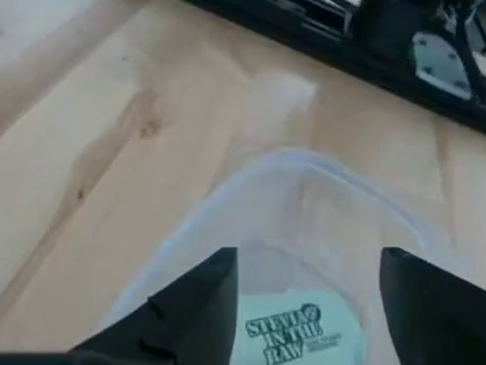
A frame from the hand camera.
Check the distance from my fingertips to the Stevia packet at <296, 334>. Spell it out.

Seven centimetres.

